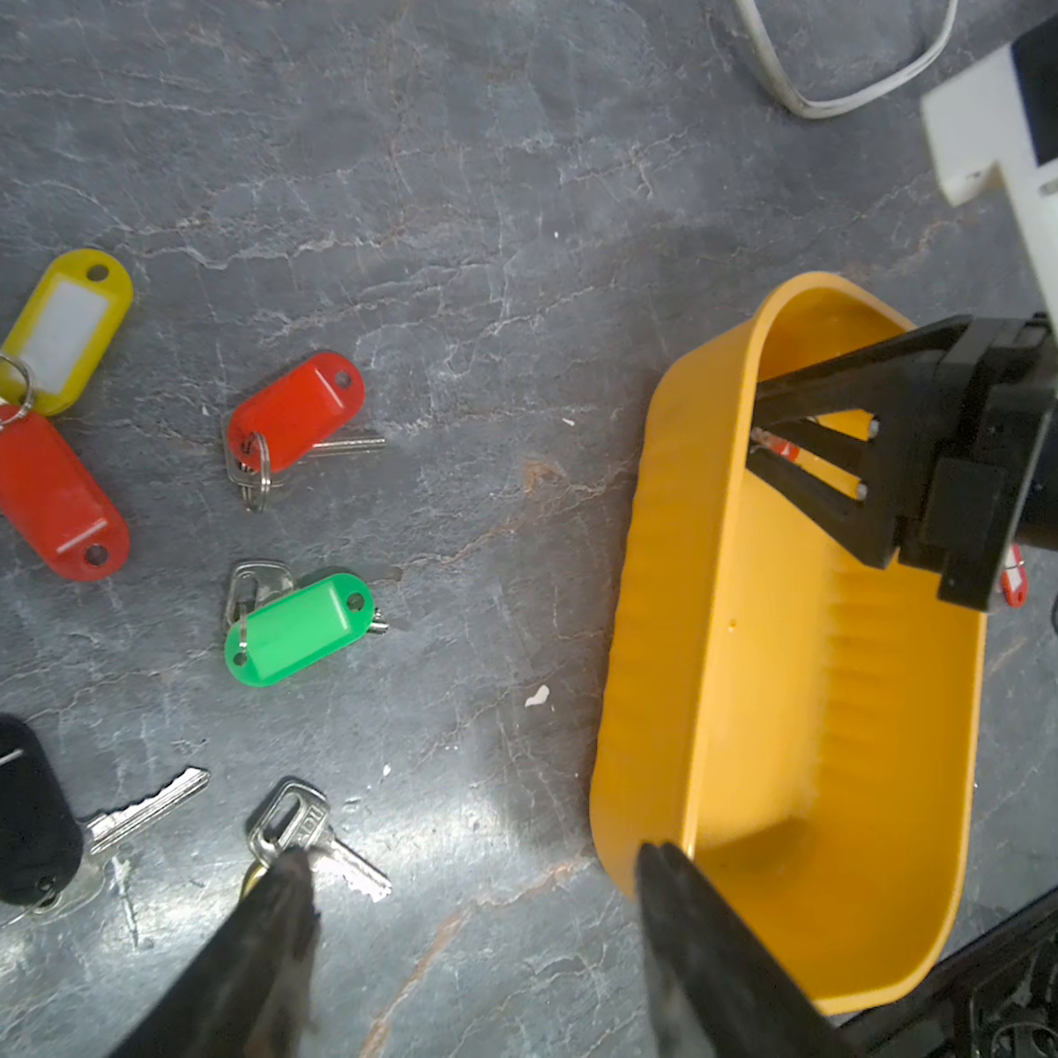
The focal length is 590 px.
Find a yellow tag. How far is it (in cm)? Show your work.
Location: (79, 302)
Opposite edges: (34, 383), (107, 254)
Size in pixels = √((107 − 34)² + (383 − 254)²) = 148 px
True size ≈ 4.1 cm
Distance from the camera = focal length × true size / size in pixels = 590 × 4.1 / 148 = 16.3 cm
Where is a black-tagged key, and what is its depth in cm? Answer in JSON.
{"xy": [20, 828], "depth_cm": 15.7}
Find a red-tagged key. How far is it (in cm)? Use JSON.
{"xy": [26, 468], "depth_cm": 15.6}
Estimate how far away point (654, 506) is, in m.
0.234
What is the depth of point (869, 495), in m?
0.202
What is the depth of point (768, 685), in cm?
28.9
